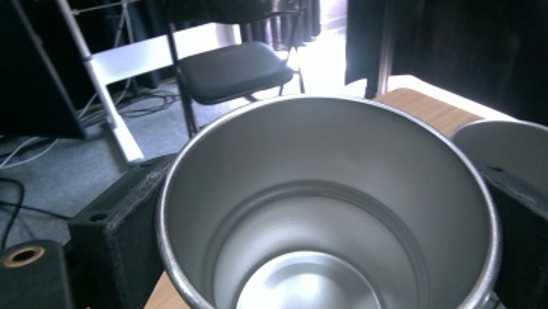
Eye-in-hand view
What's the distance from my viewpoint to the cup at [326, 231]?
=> 11.0 cm
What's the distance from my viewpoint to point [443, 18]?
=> 131.7 cm
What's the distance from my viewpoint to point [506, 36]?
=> 113.1 cm
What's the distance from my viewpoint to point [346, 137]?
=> 9.6 cm
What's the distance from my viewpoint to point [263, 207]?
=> 10.3 cm
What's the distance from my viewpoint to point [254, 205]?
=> 10.1 cm
